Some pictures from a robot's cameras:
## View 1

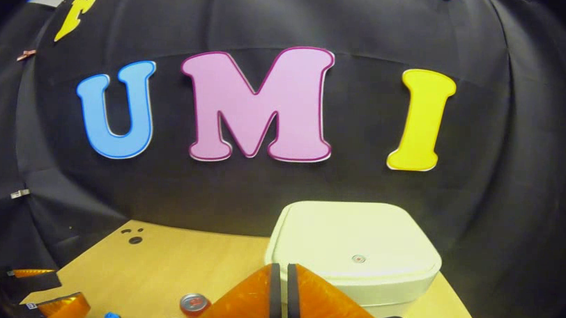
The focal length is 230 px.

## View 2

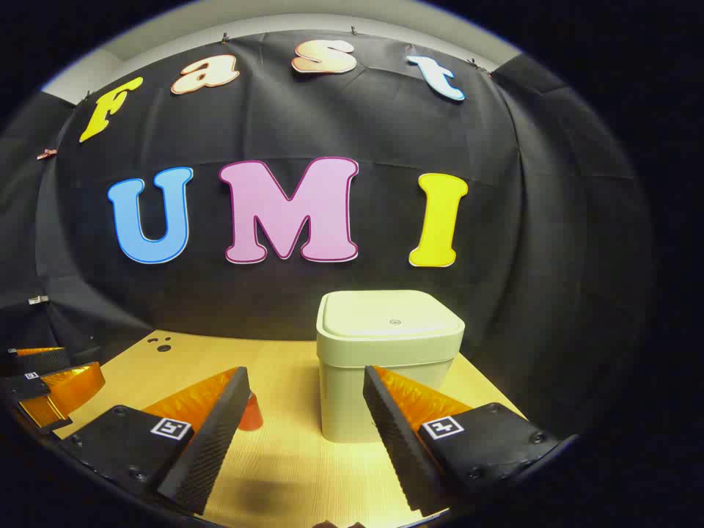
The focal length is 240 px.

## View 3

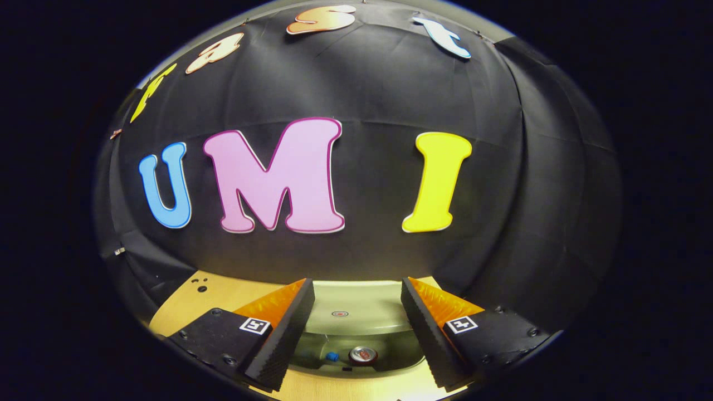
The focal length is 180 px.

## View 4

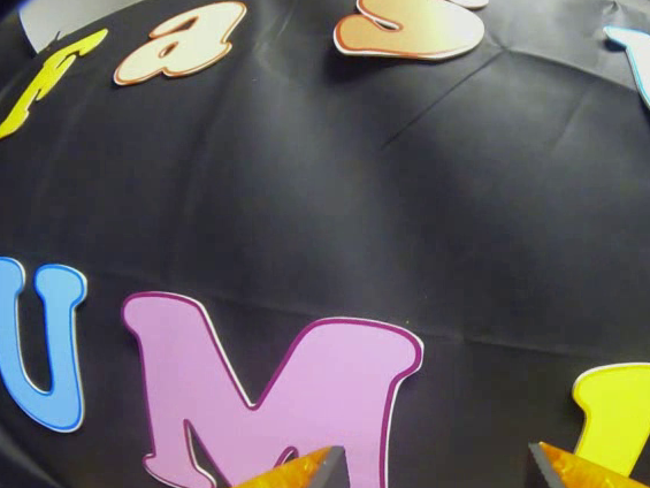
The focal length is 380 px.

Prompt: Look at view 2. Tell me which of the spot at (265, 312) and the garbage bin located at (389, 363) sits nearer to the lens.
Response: garbage bin located at (389, 363)

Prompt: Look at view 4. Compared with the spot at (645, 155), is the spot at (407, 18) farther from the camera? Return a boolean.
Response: true

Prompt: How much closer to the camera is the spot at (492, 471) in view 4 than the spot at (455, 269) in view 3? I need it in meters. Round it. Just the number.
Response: 0.28

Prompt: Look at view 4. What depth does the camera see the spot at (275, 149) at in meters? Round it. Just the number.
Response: 0.39

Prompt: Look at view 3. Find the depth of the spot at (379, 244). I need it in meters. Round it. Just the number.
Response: 0.48

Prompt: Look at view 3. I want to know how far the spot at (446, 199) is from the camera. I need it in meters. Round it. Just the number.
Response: 0.44

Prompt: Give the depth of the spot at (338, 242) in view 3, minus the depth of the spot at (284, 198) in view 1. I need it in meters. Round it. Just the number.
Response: -0.13

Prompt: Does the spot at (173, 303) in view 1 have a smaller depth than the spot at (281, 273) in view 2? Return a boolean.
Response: true

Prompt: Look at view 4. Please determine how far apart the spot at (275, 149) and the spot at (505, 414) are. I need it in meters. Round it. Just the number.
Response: 0.39

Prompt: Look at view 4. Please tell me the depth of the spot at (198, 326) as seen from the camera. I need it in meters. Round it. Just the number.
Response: 0.36

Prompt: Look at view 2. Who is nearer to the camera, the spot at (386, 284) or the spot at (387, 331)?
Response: spot at (387, 331)

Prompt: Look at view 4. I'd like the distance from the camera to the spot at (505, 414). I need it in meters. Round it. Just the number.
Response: 0.29

